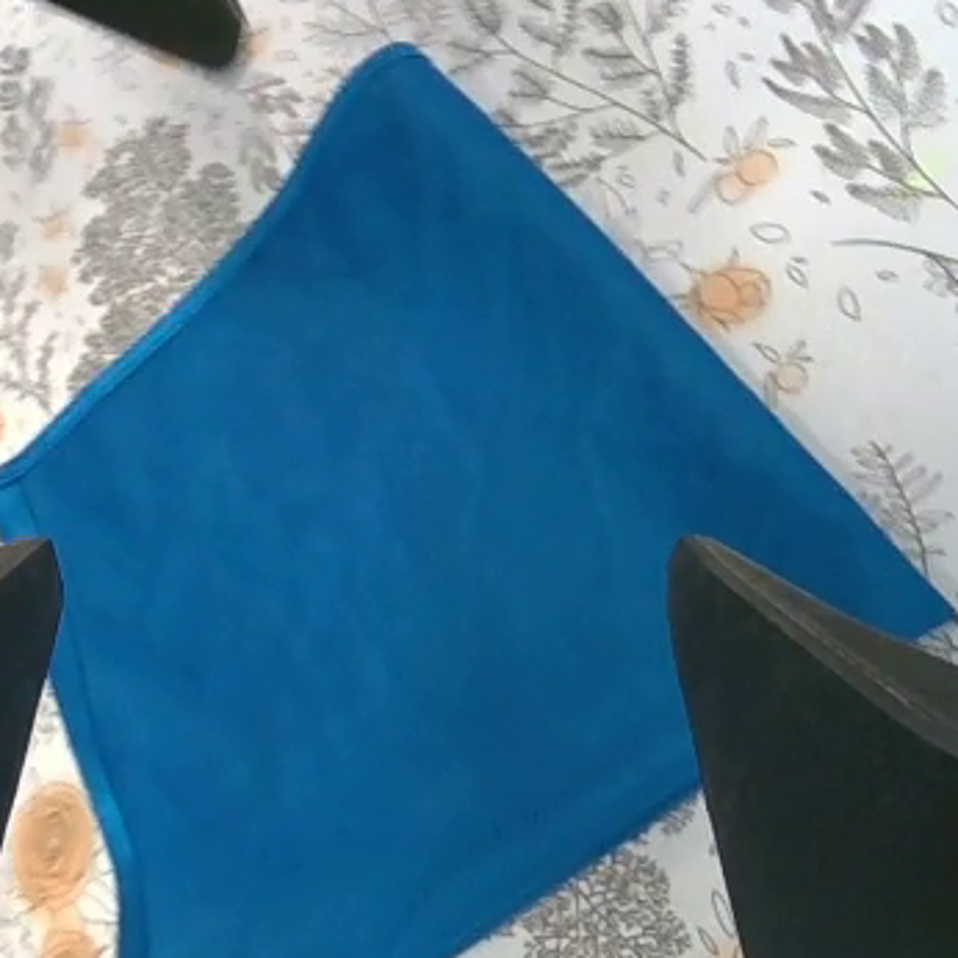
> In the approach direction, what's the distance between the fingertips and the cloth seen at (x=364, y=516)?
I'd say 112 millimeters.
